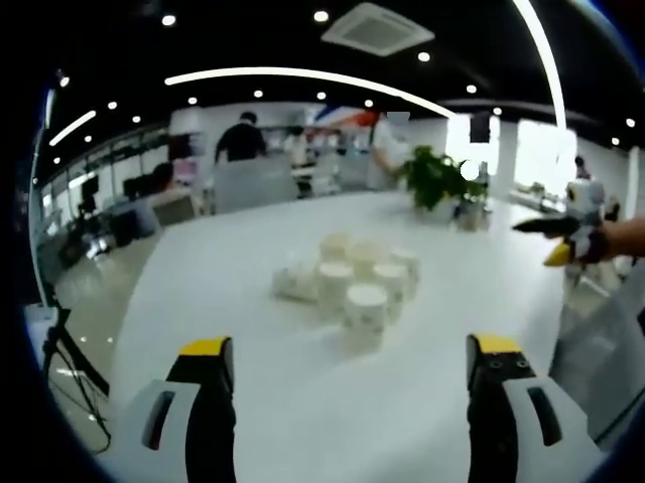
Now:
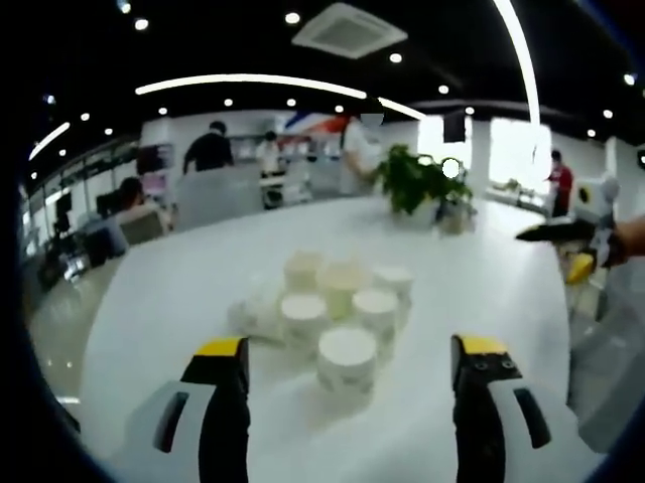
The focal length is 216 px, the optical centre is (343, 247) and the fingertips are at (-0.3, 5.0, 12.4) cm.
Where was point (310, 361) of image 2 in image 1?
[337, 313]
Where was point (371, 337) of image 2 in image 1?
[384, 294]
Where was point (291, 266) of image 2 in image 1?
[325, 242]
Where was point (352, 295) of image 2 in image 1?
[372, 265]
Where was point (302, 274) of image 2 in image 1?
[334, 249]
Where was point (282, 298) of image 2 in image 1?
[318, 265]
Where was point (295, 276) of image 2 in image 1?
[328, 250]
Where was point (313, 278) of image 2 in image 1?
[343, 252]
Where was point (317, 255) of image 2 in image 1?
[346, 235]
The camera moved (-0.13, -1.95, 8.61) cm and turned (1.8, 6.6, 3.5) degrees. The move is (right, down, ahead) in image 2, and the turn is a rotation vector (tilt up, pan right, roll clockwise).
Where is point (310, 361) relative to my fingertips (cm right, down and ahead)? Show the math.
Match in image 1: (337, 313)
Lens distortion: too large to triangulate
Depth by eye ≈ 23.2 cm
Right of the camera ≈ -4.0 cm
Down from the camera ≈ 13.8 cm
Offset = (right, down, depth) − fingertips = (-4.0, 13.8, 23.2) − (-0.3, 5.0, 12.4) = (-3.7, 8.8, 10.8) cm
Is that point where the fingertips would close? no
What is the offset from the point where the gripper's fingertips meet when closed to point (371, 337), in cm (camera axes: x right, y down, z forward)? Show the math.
Match in image 1: (384, 294)
Lens distortion: too large to triangulate
Depth by eye ≈ 18.3 cm
Right of the camera ≈ 2.5 cm
Down from the camera ≈ 8.2 cm
Offset = (right, down, depth) − fingertips = (2.5, 8.2, 18.3) − (-0.3, 5.0, 12.4) = (2.8, 3.2, 5.9) cm
Is that point where the fingertips would close? no
